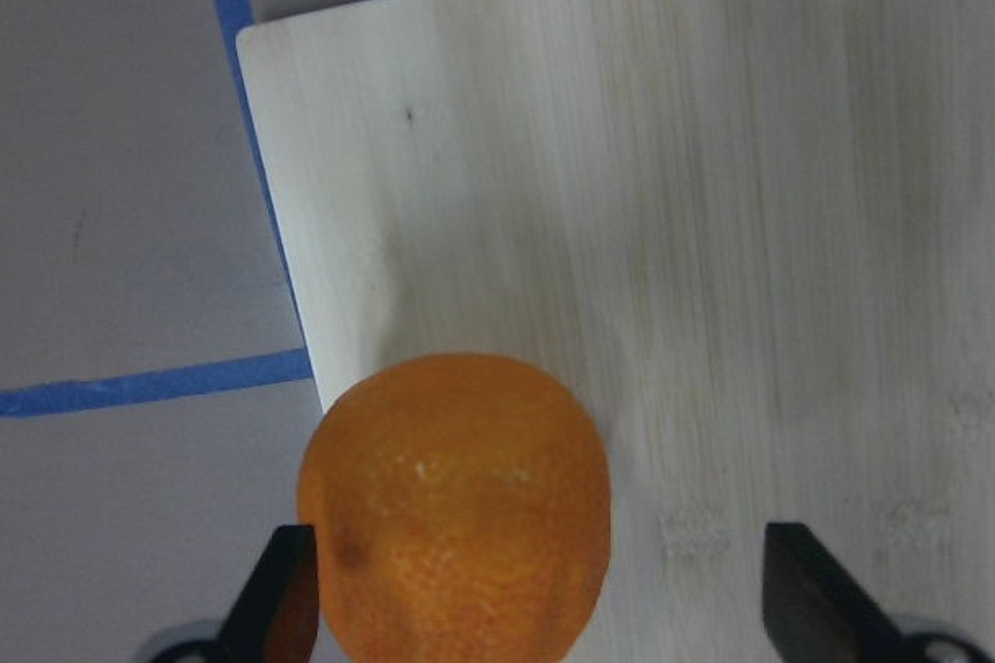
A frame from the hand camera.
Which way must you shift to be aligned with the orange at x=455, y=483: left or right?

left

